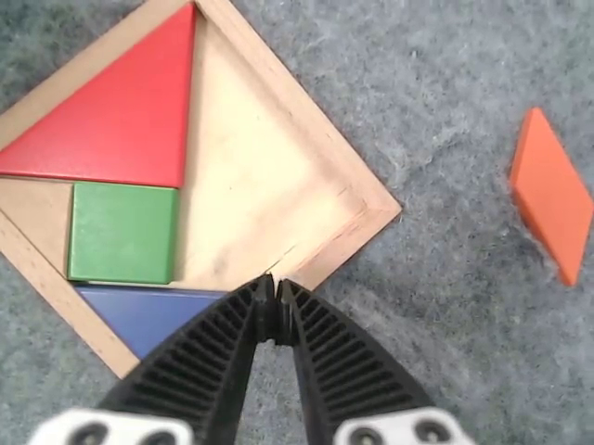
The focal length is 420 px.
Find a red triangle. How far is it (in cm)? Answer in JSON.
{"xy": [122, 120], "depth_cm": 15.8}
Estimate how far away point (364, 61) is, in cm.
17.4
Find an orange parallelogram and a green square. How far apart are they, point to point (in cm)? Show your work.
Orange parallelogram: at (550, 205), depth: about 17.5 cm
Green square: at (123, 231), depth: about 15.6 cm
Offset in the image plane: about 17.0 cm
Depth offset = 17.5 - 15.6 = 1.9 cm
Distance = sqrt(offset in the image plane^2 + depth offset^2) = sqrt(17.0^2 + 1.9^2) = 17.1 cm
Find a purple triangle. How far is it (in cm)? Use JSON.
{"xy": [158, 315], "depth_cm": 15.9}
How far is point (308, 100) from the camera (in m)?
0.170
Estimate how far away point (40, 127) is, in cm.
15.5
